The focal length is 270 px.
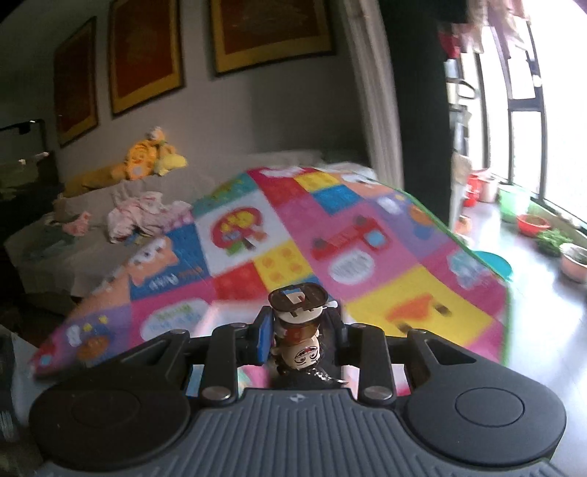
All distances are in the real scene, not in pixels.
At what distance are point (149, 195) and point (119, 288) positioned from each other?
97.6cm

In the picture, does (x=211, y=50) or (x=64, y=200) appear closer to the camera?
(x=211, y=50)

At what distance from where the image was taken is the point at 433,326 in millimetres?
382

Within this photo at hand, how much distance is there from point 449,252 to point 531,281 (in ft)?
4.37

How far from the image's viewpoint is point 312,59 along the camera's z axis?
1194 mm

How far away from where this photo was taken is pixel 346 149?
1.25 metres

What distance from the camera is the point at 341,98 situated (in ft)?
4.12

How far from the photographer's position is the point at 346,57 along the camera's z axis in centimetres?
115.4

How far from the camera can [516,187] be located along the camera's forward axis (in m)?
2.08

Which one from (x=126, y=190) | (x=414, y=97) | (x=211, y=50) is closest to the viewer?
(x=414, y=97)

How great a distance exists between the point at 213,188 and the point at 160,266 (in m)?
0.85

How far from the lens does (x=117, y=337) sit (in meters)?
0.42

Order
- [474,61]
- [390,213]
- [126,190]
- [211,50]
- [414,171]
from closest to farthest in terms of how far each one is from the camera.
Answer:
[390,213], [414,171], [211,50], [126,190], [474,61]

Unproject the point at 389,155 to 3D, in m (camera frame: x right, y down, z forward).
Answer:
(0.359, -0.359, 0.979)

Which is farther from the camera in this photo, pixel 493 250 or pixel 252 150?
pixel 493 250

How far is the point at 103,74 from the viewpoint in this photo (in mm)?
1381

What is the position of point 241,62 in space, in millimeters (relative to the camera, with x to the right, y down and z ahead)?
(-309, -1024, 1244)

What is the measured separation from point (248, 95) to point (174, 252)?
3.703ft

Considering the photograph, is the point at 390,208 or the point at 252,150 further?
the point at 252,150

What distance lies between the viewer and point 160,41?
1.25m

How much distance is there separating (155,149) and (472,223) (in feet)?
8.40

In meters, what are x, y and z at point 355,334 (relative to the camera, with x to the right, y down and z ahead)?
(0.022, 0.033, 0.098)

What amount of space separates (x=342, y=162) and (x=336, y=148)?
358mm
